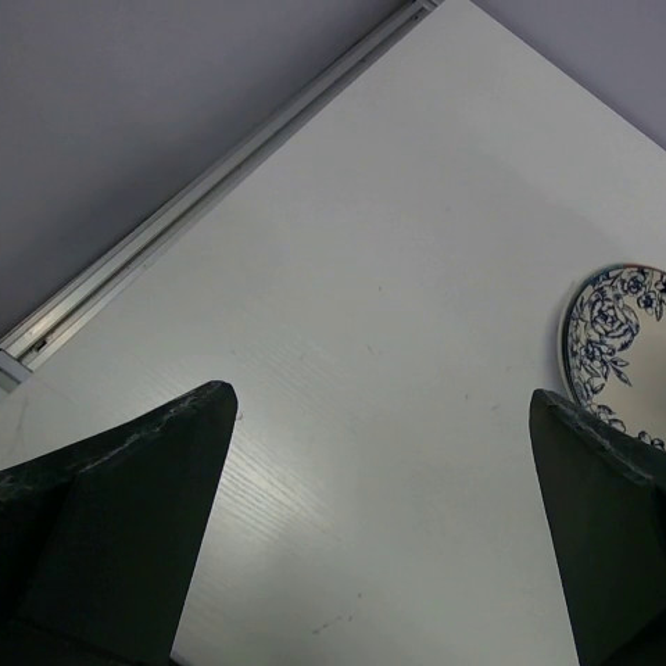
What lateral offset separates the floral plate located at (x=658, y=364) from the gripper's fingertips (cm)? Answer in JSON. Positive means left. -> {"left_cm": -24.3}
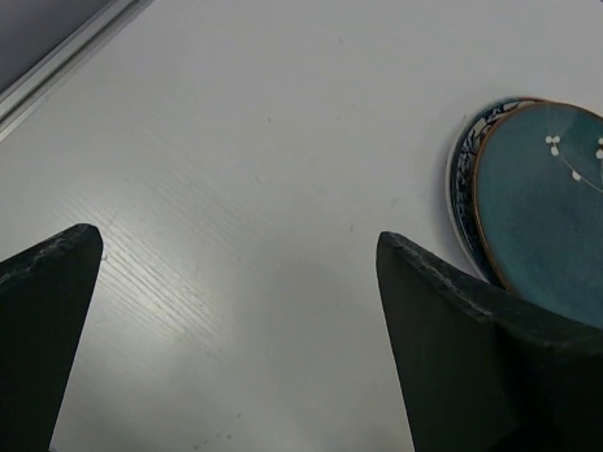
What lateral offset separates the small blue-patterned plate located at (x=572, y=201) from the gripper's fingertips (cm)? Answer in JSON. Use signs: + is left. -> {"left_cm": -28.8}
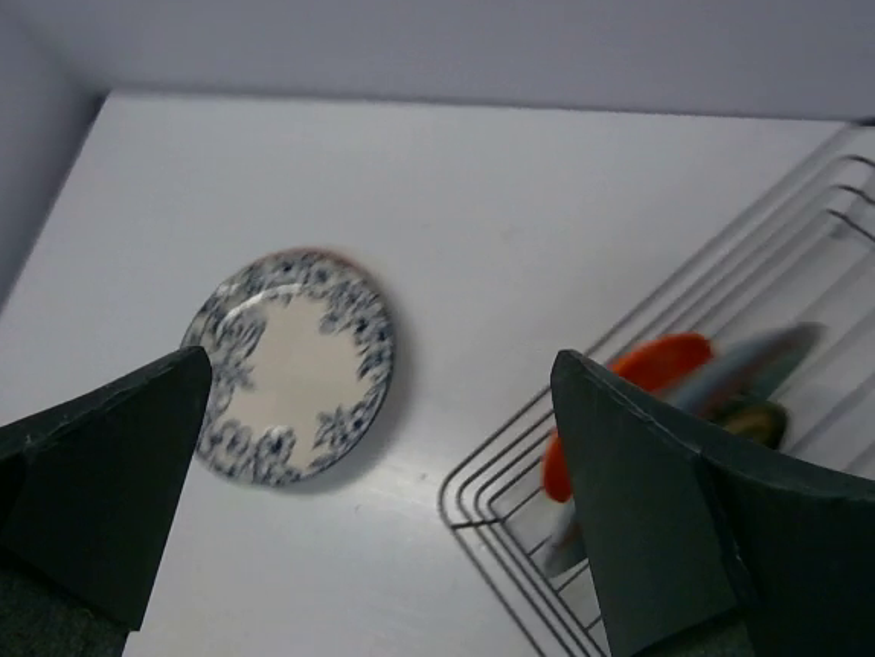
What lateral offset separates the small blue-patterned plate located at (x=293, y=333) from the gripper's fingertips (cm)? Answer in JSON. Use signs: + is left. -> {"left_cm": 9.7}
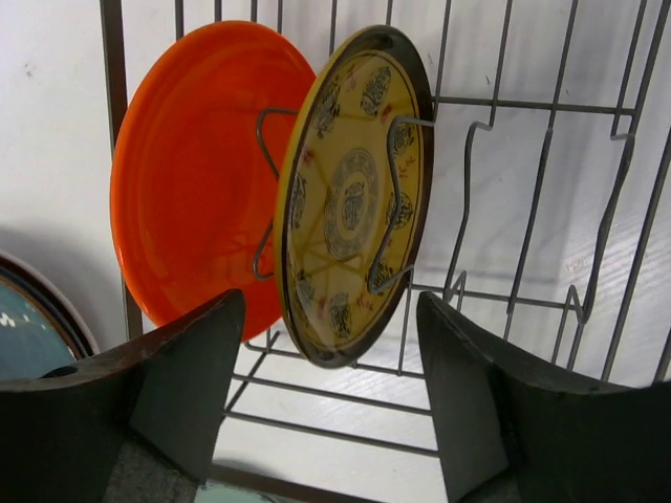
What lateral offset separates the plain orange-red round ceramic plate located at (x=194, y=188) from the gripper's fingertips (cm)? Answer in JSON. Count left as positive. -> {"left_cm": 5.7}
